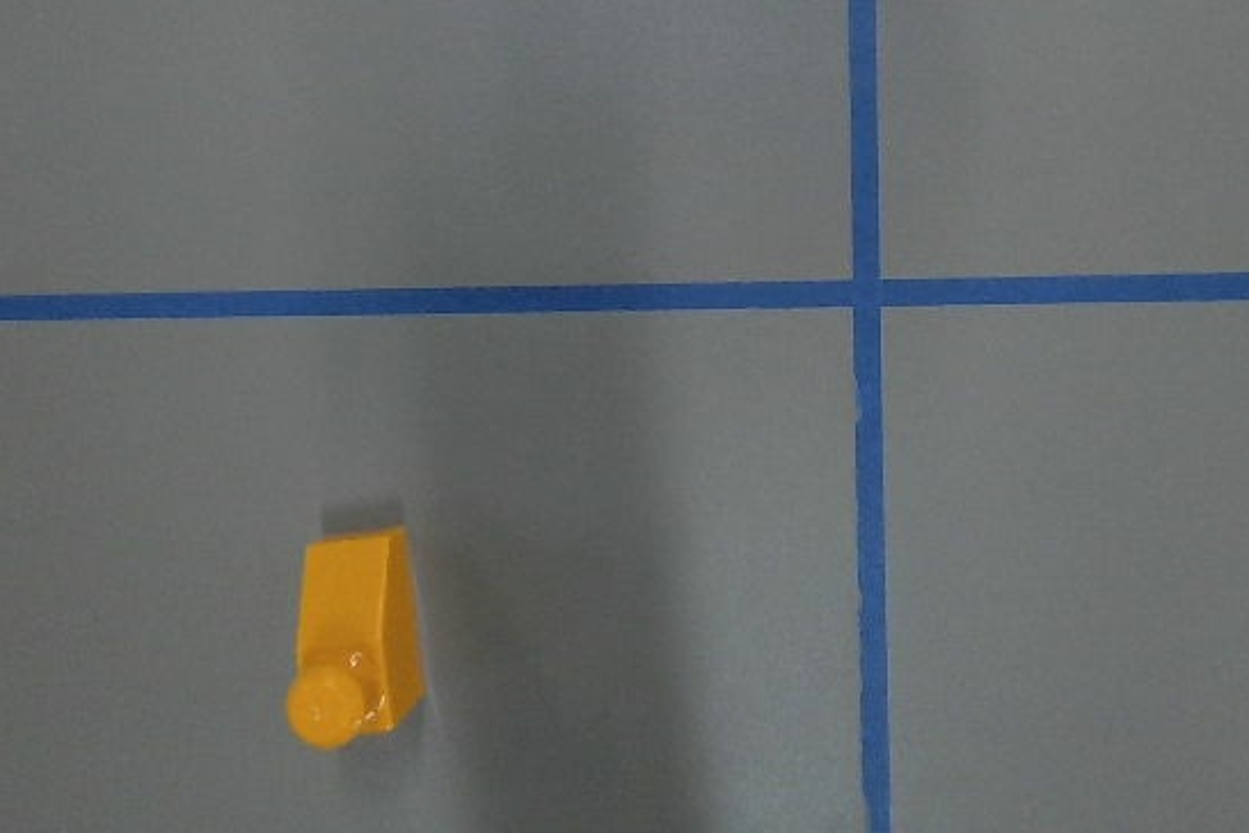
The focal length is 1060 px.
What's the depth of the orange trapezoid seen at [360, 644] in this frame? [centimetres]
36.0 cm
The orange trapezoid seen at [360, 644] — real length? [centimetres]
6.9 cm
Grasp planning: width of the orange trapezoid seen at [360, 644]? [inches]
1.7 in
